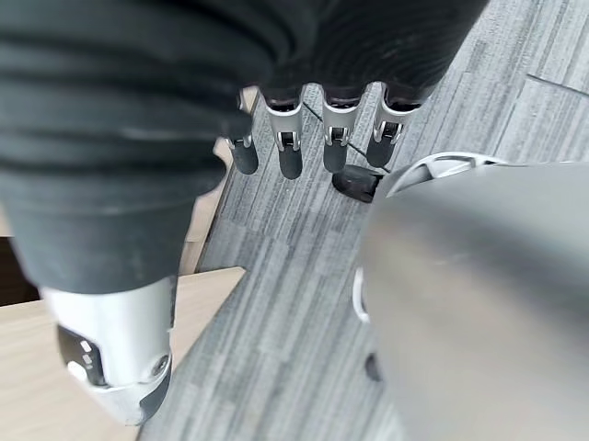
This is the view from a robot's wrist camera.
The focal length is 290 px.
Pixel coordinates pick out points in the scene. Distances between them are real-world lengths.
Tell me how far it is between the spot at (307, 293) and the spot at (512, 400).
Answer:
58.2cm
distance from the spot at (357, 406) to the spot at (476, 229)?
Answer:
65.0cm
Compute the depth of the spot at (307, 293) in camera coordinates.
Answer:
66.3cm
